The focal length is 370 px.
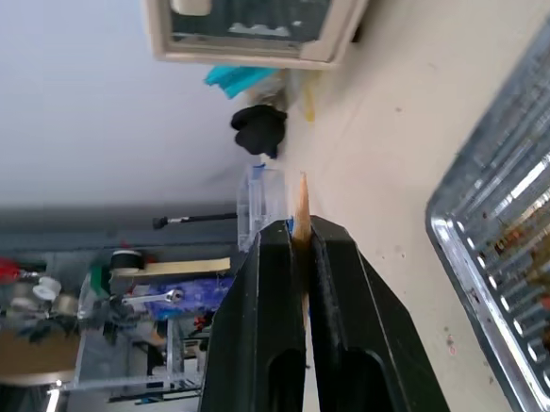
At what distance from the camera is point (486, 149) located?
197 millimetres

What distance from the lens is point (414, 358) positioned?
0.194 ft

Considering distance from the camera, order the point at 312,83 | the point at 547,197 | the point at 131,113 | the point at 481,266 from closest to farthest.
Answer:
1. the point at 547,197
2. the point at 481,266
3. the point at 312,83
4. the point at 131,113

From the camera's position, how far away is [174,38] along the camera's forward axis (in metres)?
0.325

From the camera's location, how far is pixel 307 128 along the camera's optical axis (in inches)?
22.17

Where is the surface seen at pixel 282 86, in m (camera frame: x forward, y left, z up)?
(0.656, -0.014, 0.212)

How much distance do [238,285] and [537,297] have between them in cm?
16.5

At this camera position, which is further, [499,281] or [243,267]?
[499,281]

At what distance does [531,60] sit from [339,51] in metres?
0.216

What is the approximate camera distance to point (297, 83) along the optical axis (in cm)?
58.8

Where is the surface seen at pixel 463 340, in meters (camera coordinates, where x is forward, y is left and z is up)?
(0.226, -0.115, -0.082)

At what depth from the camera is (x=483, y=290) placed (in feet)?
0.659

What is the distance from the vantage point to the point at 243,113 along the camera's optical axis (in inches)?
26.15

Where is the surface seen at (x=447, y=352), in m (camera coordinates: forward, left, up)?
(0.237, -0.110, -0.094)

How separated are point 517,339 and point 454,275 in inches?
1.84

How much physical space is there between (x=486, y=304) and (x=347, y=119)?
0.884ft

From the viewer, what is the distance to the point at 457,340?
23.0 centimetres

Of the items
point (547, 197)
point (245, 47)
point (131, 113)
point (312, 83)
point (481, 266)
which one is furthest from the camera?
point (131, 113)

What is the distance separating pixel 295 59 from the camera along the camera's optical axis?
14.68 inches

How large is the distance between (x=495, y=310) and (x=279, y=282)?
176mm

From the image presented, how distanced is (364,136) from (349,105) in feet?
0.177

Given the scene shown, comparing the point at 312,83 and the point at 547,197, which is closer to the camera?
the point at 547,197

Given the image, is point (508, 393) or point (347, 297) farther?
point (508, 393)
